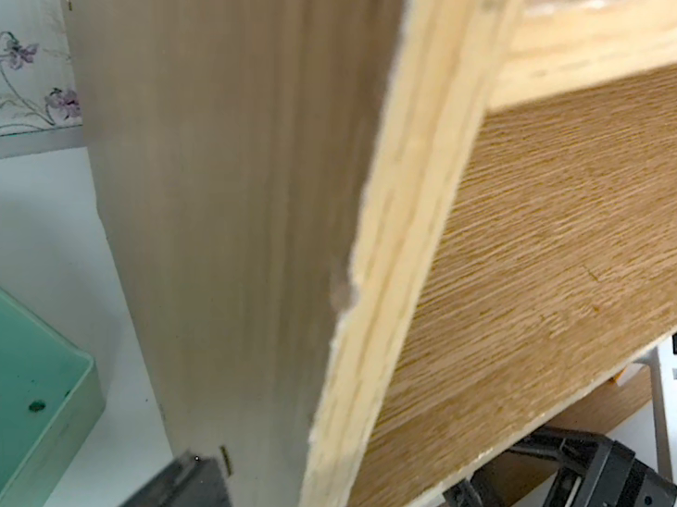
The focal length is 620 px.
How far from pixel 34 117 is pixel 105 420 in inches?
8.49

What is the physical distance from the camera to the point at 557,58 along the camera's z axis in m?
0.06

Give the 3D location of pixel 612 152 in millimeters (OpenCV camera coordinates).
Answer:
(126, -42, 269)

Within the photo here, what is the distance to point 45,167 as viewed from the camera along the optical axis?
1.499 ft

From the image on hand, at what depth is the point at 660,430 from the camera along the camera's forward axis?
10.83 inches

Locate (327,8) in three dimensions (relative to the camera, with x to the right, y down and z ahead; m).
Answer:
(-0.001, -0.022, 0.059)

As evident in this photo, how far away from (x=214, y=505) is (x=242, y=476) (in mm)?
50

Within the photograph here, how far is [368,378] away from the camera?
0.295ft

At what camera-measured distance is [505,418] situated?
19.5 centimetres

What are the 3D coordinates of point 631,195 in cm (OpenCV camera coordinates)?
(12.7, -2.2, 25.4)

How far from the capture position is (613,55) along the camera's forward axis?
2.48 inches

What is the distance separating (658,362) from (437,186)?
0.26 m

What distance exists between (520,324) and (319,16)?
0.562 ft

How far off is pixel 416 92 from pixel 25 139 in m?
0.47

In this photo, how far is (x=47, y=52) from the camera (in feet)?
1.49

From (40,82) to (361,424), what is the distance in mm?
435

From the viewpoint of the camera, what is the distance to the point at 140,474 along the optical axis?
0.36 metres

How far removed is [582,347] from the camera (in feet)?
0.69
